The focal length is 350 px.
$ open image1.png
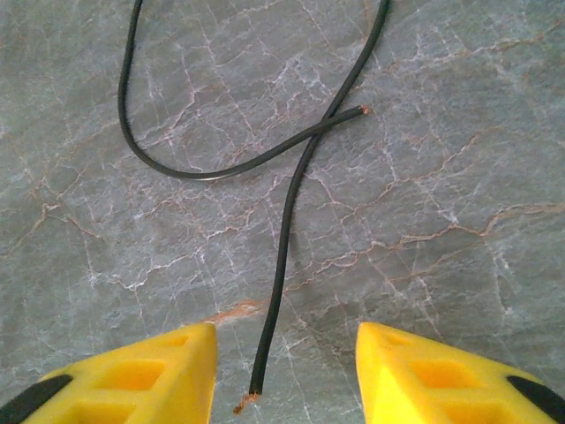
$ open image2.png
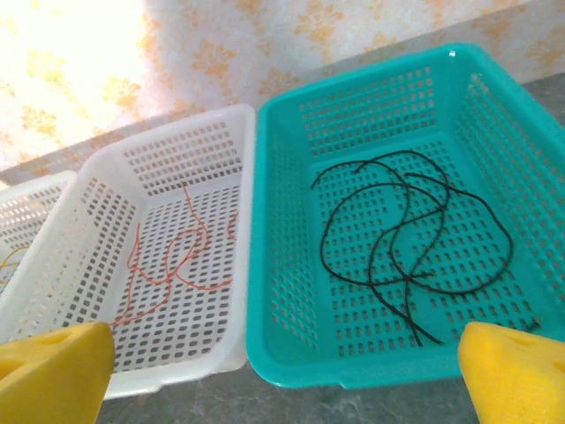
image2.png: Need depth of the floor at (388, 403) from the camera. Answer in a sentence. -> The photo places the floor at (388, 403) at a depth of 11 inches.
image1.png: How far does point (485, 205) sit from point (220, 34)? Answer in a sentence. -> The segment joining point (220, 34) and point (485, 205) has a length of 5 inches.
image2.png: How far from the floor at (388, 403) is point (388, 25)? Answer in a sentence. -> Between point (388, 25) and the floor at (388, 403), the distance is 16 inches.
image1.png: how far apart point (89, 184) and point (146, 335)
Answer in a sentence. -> A straight line from point (89, 184) to point (146, 335) would be 3 inches long.
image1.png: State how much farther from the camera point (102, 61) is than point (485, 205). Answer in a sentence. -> Point (102, 61) sits deeper in the scene than point (485, 205), by 3 inches.
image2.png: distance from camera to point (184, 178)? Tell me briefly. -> Point (184, 178) has a depth from the camera of 21 inches.
